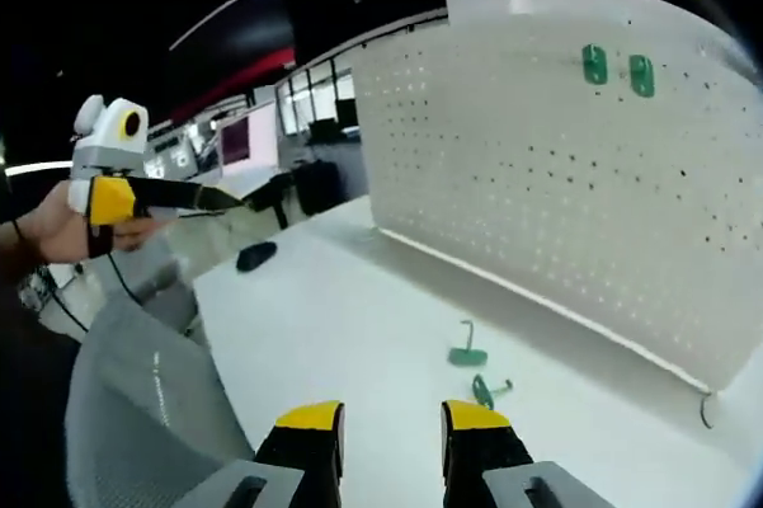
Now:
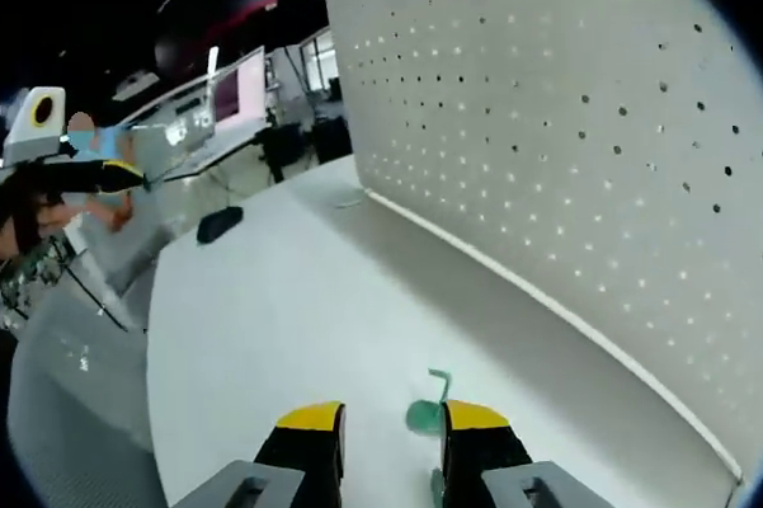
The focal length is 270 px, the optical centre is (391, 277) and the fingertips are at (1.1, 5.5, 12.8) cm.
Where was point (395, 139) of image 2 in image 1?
[409, 188]
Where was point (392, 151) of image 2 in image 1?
[406, 198]
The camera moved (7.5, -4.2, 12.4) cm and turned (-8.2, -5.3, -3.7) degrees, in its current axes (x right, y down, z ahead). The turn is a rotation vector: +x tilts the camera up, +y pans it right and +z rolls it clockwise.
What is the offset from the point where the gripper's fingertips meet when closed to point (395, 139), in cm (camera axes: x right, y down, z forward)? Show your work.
In image 1: (409, 188)
Lens distortion: small
Without the rotation = (409, 188) rotated by (8.2, 5.3, 3.7) degrees = (444, 144)
Parallax in x = 444 - 395 = 49 px
Pixels from centre = 444 - 391 = 53 px
Depth = (focal length × move right - pixels from centre × move ahead) / parallax = (270 × 7.5 - 53 × 12.4) / 49 = (2025 - 657.2) / 49 = 1367.8 / 49 = 27.9 cm
Right of the camera ≈ 0.4 cm
Down from the camera ≈ -15.9 cm
From the fingertips = (right, down, depth) - fingertips = (0.4, -15.9, 27.9) - (1.1, 5.5, 12.8) = (-0.7, -21.4, 15.1) cm
Would closing now pinch that exact spot? no
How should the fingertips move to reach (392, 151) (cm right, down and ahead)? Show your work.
In image 1: (406, 198)
Lens distortion: small
Without the rotation = (406, 198) rotated by (8.2, 5.3, 3.7) degrees = (440, 155)
Parallax in x = 440 - 392 = 48 px
Pixels from centre = 440 - 391 = 49 px
Depth = (focal length × move right - pixels from centre × move ahead) / parallax = (270 × 7.5 - 49 × 12.4) / 48 = (2025 - 607.6) / 48 = 1417.4 / 48 = 29.5 cm
Right of the camera ≈ 0.1 cm
Down from the camera ≈ -15.0 cm
From the fingertips = (right, down, depth) - fingertips = (0.1, -15.0, 29.5) - (1.1, 5.5, 12.8) = (-1.0, -20.5, 16.7) cm
Would closing now pinch that exact spot? no
